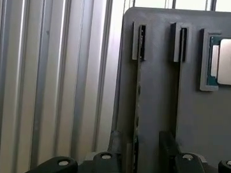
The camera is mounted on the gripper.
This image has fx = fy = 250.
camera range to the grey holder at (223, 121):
24.5 cm.
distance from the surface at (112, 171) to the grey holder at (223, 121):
18.3 cm.
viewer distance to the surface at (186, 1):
23.9 cm.
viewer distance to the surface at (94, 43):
24.8 cm.
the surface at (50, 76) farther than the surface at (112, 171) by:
15.6 cm.
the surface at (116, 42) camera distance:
24.7 cm.
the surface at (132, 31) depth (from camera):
23.9 cm.
